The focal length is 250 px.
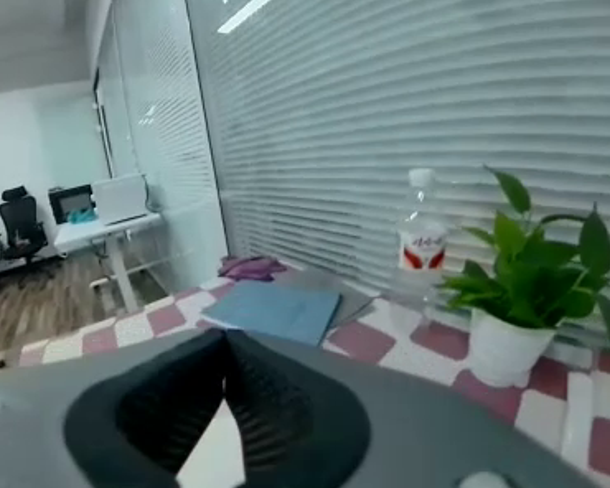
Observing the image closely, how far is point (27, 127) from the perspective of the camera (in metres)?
1.630

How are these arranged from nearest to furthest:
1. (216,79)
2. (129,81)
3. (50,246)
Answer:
(216,79) < (129,81) < (50,246)

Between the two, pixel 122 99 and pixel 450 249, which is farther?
pixel 122 99

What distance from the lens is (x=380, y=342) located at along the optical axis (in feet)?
1.195

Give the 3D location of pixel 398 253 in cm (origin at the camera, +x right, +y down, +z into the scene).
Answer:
(12.6, 1.3, 34.9)

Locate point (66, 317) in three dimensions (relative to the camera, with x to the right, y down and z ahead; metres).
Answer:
(-1.860, 0.693, 1.411)

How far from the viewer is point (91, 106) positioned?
219.8 cm

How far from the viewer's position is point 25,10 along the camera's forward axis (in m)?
0.889

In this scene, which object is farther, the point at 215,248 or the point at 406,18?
the point at 215,248

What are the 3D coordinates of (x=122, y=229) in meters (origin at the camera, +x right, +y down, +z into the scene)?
(-0.986, -0.055, 1.121)

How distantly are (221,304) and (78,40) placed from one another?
4.255m

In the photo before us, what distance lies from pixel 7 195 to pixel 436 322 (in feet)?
13.005

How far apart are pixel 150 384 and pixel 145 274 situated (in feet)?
8.477

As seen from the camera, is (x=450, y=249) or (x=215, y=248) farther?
(x=215, y=248)

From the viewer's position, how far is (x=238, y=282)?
52.6 centimetres

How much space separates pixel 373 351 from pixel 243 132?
0.569 m

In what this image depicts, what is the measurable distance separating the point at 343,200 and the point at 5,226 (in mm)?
3722

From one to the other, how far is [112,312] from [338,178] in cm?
200.8

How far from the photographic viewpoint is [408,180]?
39.7 cm

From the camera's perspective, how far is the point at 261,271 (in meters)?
0.547

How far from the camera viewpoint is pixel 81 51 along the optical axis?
73.33 inches

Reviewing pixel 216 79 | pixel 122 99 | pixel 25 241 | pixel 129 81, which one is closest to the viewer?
pixel 216 79

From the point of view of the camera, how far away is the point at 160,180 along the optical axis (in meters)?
1.138
